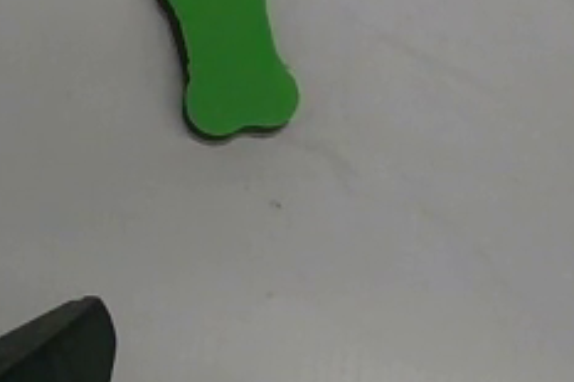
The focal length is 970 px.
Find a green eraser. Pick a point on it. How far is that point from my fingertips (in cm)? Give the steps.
Where the fingertips would meet: pixel (388, 319), depth ≈ 14.9 cm
Green eraser: pixel (225, 43), depth ≈ 35.4 cm
Forward = object depth - fingertip depth = 35.4 - 14.9 = 20.5 cm
Right of the fingertips ≈ -6.2 cm
Down from the fingertips ≈ -7.7 cm
Distance = sqrt(forward^2 + right^2 + down^2) = sqrt(20.5^2 + (-6.2)^2 + (-7.7)^2) = 22.8 cm
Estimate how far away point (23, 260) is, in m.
0.328
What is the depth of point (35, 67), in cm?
34.3
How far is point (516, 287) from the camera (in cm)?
37.6
